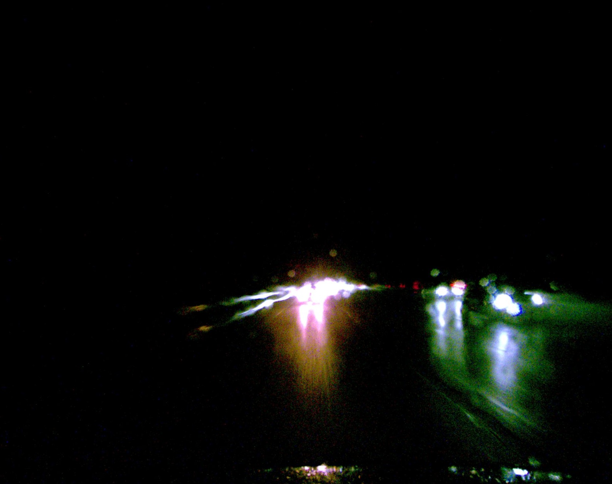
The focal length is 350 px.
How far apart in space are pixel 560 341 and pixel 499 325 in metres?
3.41

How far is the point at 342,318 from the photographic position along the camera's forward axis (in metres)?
16.2

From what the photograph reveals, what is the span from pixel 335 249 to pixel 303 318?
563 inches

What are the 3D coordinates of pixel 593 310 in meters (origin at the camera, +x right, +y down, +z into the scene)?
(13.44, 3.14, 15.73)

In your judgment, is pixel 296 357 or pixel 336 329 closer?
pixel 296 357

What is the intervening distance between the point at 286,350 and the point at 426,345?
12.0 ft

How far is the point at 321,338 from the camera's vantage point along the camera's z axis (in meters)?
10.3

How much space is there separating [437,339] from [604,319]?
8106 millimetres

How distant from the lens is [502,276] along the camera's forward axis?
2.40 m

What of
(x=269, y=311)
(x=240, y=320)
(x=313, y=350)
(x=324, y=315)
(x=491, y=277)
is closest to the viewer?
(x=491, y=277)

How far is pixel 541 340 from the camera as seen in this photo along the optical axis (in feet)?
29.0

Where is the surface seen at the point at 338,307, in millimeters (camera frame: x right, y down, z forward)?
(2198, 4423, 23234)

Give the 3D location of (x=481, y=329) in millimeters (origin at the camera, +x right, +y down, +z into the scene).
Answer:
(5735, 2833, 10996)

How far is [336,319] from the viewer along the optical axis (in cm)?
1576

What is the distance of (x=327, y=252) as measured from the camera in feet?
11.4

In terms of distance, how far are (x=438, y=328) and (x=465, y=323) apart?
1667 millimetres

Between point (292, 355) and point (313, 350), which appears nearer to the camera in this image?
point (292, 355)

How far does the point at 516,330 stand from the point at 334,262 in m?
9.99

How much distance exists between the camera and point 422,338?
9.71m

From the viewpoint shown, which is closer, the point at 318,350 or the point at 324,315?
the point at 318,350

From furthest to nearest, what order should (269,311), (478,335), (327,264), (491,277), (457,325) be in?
(269,311)
(457,325)
(478,335)
(327,264)
(491,277)

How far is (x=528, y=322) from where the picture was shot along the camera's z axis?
1225cm

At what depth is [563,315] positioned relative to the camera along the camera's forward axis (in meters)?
14.1
